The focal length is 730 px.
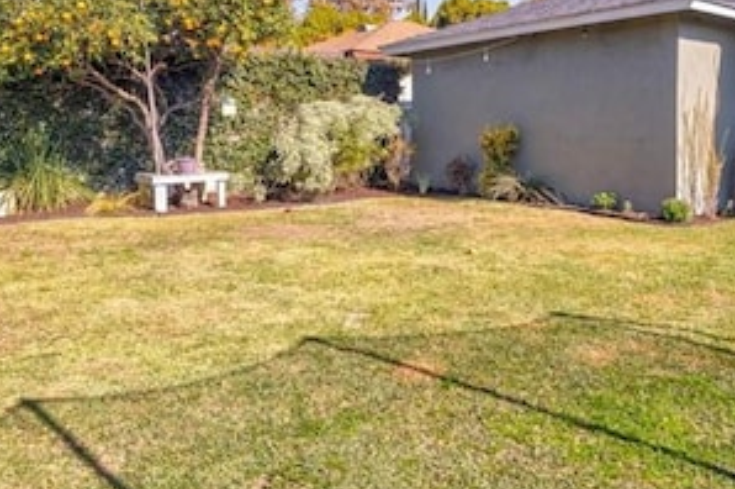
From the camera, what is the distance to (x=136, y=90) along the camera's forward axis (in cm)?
1138

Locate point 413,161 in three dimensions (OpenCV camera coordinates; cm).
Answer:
(92, -164, 1411)

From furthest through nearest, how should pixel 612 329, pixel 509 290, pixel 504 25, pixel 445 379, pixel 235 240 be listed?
pixel 504 25, pixel 235 240, pixel 509 290, pixel 612 329, pixel 445 379

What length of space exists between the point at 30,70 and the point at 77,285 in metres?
5.46

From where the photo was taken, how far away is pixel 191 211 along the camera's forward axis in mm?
10765

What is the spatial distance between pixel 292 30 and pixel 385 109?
8.71 ft

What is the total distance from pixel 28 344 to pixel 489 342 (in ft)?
9.04

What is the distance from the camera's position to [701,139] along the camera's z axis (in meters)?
9.32

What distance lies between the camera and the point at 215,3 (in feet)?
32.4

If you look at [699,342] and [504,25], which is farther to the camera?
[504,25]

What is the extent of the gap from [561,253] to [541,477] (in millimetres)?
4533

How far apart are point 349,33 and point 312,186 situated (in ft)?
51.3

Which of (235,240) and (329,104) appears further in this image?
(329,104)

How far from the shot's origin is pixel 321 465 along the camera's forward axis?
9.94 ft

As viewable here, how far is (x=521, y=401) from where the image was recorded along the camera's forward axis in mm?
3552

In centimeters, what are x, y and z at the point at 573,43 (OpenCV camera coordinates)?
(313, -304, 1057)

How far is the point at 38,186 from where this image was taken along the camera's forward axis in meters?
10.8

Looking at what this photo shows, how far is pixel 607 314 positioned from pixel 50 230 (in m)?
6.71

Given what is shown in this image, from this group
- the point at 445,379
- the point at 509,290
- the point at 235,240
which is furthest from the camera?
the point at 235,240

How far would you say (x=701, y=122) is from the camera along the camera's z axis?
9267 millimetres

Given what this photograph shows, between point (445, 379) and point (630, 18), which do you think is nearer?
point (445, 379)

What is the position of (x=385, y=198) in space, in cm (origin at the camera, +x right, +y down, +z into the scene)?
(34, -78, 1193)

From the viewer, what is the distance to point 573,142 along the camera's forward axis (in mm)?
10723
